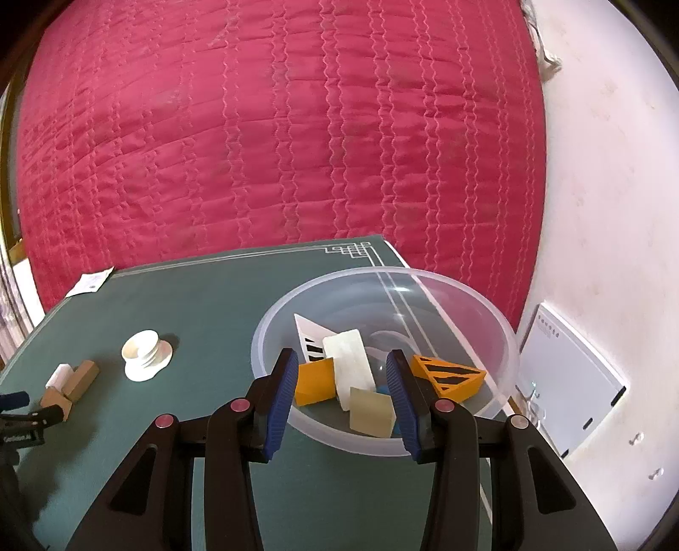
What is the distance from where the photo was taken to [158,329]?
0.274 meters

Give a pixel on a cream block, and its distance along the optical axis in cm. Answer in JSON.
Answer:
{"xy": [371, 412], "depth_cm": 15.4}

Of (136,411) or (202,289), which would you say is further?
(202,289)

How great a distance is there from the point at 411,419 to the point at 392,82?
0.559 m

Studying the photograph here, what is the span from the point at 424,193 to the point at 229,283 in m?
0.417

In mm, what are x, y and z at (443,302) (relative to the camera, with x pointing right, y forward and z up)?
(116, 280, -18)

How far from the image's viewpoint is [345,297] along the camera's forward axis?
0.970 feet

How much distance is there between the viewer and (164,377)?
206mm

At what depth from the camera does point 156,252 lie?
18.94 inches

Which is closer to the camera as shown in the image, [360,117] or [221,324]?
[221,324]

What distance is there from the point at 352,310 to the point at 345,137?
13.67 inches

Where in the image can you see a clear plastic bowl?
(488, 309)

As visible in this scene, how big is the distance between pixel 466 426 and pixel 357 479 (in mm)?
108

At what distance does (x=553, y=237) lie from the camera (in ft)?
1.801

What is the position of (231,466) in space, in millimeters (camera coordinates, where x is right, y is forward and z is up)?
(-27, 49, -45)

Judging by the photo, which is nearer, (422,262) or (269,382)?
(269,382)

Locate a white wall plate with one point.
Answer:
(568, 377)

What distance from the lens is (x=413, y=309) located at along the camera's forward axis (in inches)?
11.32

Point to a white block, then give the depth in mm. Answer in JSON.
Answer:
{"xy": [349, 357], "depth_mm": 189}

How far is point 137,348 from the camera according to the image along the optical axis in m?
0.208

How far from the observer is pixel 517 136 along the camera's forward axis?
45.3 centimetres
